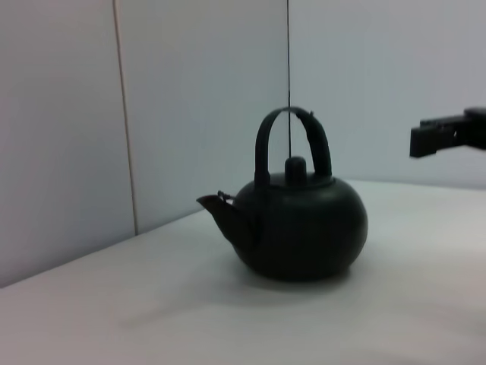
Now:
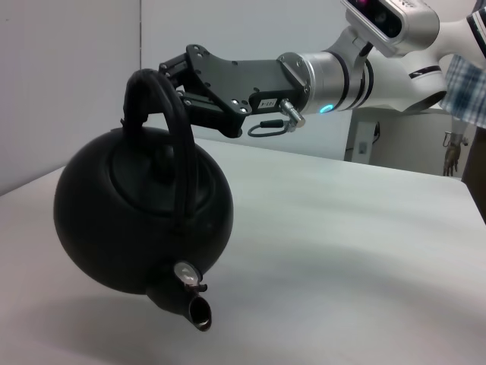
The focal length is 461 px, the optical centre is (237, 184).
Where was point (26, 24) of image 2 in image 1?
[185, 72]
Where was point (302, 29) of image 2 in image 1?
[464, 51]
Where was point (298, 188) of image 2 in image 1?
[473, 220]
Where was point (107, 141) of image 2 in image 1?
moved
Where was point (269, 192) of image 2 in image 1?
[436, 224]
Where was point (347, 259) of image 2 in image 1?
out of view
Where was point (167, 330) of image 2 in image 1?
[314, 349]
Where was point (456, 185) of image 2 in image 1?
out of view
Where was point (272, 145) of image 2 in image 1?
[438, 182]
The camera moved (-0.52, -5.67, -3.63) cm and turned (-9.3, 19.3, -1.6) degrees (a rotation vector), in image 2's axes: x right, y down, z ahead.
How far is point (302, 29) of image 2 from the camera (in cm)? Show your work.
Match in image 1: (464, 51)
Lens distortion: small
Without the rotation = (464, 51) rotated by (9.3, -19.3, 1.6) degrees = (304, -13)
Shift in y = -13 − 29 = -42 px
Pixels from centre = -13 − 184 = -197 px
Depth = (focal length × move down − pixels from centre × move ahead) ÷ shift = (461 × (-5.67) − (-197) × (-3.63)) ÷ (-42) = (-2613.87 − 715.11) ÷ (-42) = -3328.98 ÷ (-42) = 79.3 cm
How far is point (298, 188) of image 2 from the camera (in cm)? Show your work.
Match in image 1: (473, 220)
Lens distortion: small
Without the rotation = (473, 220) rotated by (9.3, -19.3, 1.6) degrees = (300, 148)
Shift in y = 148 − 188 = -40 px
Pixels from centre = 148 − 184 = -36 px
Depth = (focal length × move down − pixels from centre × move ahead) ÷ shift = (461 × (-5.67) − (-36) × (-3.63)) ÷ (-40) = (-2613.87 − 130.68) ÷ (-40) = -2744.55 ÷ (-40) = 68.6 cm
